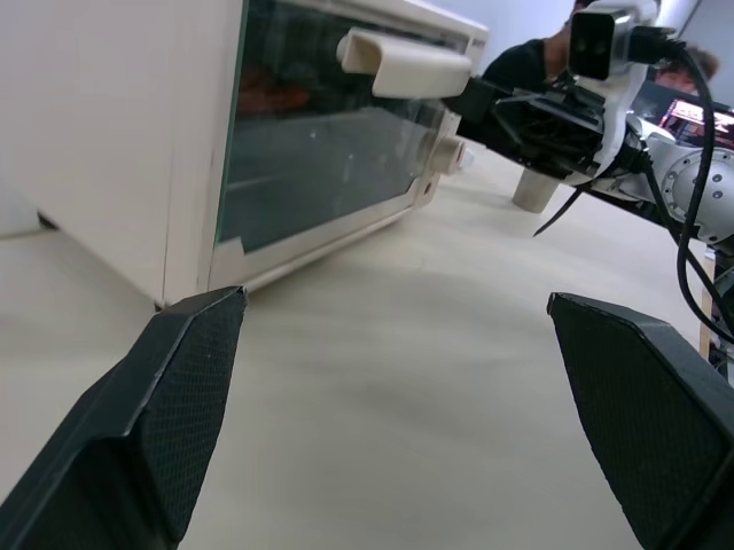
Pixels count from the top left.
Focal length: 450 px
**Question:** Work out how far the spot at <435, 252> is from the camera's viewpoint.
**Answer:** About 45.1 cm

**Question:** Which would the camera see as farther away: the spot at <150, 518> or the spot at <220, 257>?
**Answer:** The spot at <220, 257>

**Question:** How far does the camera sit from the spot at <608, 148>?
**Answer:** About 29.1 cm

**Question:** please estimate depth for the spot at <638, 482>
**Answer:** About 7.0 cm

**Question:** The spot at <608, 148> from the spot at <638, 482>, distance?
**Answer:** About 27.5 cm

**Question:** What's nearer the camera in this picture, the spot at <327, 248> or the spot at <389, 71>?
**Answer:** The spot at <389, 71>

